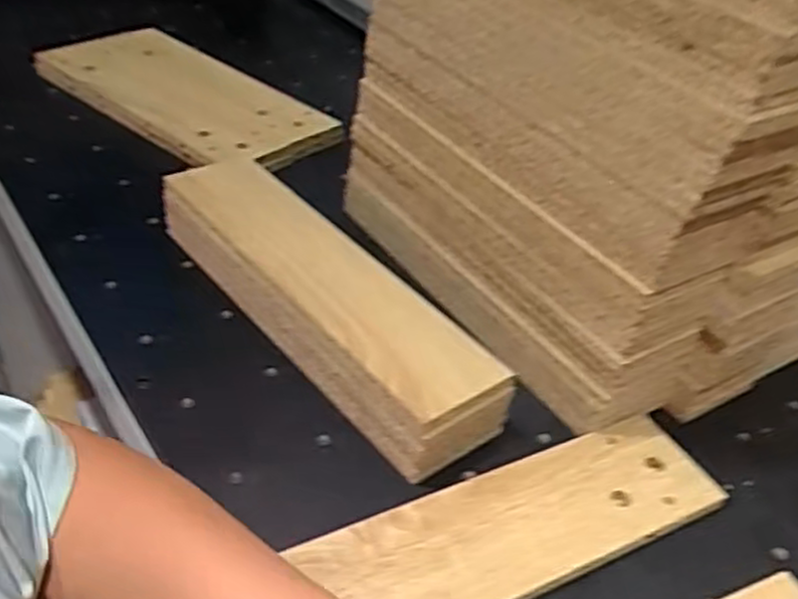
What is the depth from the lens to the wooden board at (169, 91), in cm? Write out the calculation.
Edges: (34, 56), (342, 138)
Physical size across the line of sight ≈ 37.7 cm
Size in pixels = √((342 - 34)² + (138 - 56)²) = 319 px
Focal length ≈ 790 px
Distance = focal length · physical size / size in pixels = 790 · 37.7 / 319 = 93.4 cm
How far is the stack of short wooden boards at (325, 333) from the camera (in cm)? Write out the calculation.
Edges: (194, 167), (475, 449)
Physical size across the line of sight ≈ 33.4 cm
Size in pixels = √((475 - 194)² + (449 - 167)²) = 398 px
Distance = focal length · physical size / size in pixels = 790 · 33.4 / 398 = 66.3 cm
